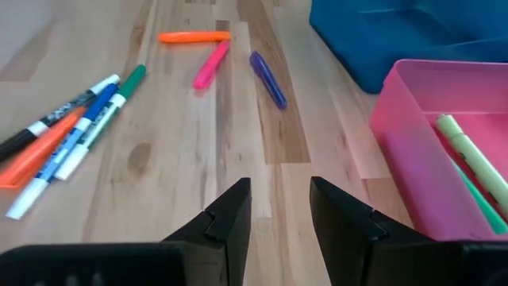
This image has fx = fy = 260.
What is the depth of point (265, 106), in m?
0.28
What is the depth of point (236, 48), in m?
0.33
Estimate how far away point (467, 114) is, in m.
0.31
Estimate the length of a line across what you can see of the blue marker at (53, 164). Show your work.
Real span ≈ 13.5 cm
Edges: (11, 218), (117, 85)
Span in pixels = √((117 − 11)² + (218 − 85)²) = 170 px
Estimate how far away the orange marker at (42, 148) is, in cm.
19.8
